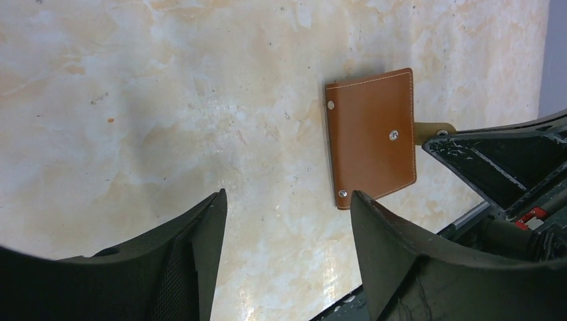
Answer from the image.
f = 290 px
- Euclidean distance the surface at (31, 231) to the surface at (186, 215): 85 millimeters
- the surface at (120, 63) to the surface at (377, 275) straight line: 152 millimeters
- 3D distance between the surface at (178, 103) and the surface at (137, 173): 44 millimeters
